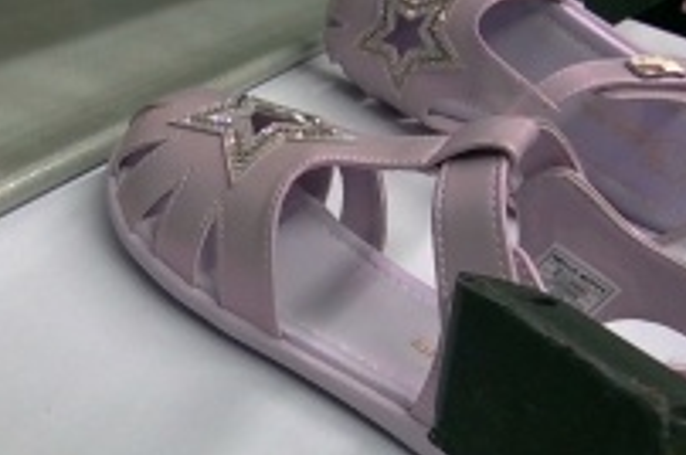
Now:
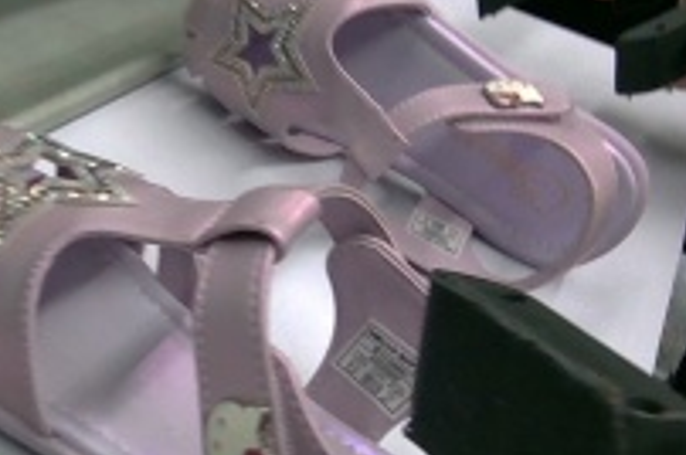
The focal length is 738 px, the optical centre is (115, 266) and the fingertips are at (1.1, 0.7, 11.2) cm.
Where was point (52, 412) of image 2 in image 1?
[281, 318]
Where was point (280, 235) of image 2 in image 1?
[514, 150]
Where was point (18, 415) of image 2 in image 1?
[252, 321]
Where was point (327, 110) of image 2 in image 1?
[473, 86]
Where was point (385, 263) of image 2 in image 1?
[576, 190]
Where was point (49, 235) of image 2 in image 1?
[286, 166]
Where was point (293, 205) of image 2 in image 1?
[518, 128]
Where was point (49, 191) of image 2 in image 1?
[277, 133]
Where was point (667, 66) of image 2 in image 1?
out of view
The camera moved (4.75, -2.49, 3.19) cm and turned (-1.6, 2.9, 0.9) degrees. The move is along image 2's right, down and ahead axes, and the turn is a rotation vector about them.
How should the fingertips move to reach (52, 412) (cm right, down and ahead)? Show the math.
Match in image 1: (281, 318)
Lens distortion: small
Without the rotation = (281, 318) rotated by (1.6, -2.9, -0.9) degrees = (243, 295)
Parallax in x = 243 - 52 = 191 px
Pixels from centre = 243 - 115 = 128 px
Depth = (focal length * move right - pixels from centre * move ahead) / parallax = (738 * 4.75 - 128 * 3.19) / 191 = (3505.5 - 408.32) / 191 = 3097.18 / 191 = 16.2 cm
Right of the camera = (x - centre x) * depth / focal length = (52 - 115) * 16.2 / 738 = -1.4 cm
Down from the camera = (y - centre y) * depth / focal length = (412 - 266) * 16.2 / 738 = 3.2 cm
From the fingertips = (right, down, depth) - fingertips = (-1.4, 3.2, 16.2) - (1.1, 0.7, 11.2) = (-2.5, 2.5, 5.0) cm
Between the fingers? no
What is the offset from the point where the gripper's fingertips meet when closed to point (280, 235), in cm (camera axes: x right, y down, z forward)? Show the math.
Match in image 1: (514, 150)
Lens distortion: small
Without the rotation = (514, 150) rotated by (1.6, -2.9, -0.9) degrees = (467, 126)
Parallax in x = 467 - 280 = 187 px
Pixels from centre = 467 - 115 = 352 px
Depth = (focal length * move right - pixels from centre * move ahead) / parallax = (738 * 4.75 - 352 * 3.19) / 187 = (3505.5 - 1122.88) / 187 = 2382.62 / 187 = 12.7 cm
Right of the camera = (x - centre x) * depth / focal length = (280 - 115) * 12.7 / 738 = 2.8 cm
Down from the camera = (y - centre y) * depth / focal length = (235 - 266) * 12.7 / 738 = -0.5 cm
From the fingertips = (right, down, depth) - fingertips = (2.8, -0.5, 12.7) - (1.1, 0.7, 11.2) = (1.7, -1.2, 1.5) cm
Between the fingers? no
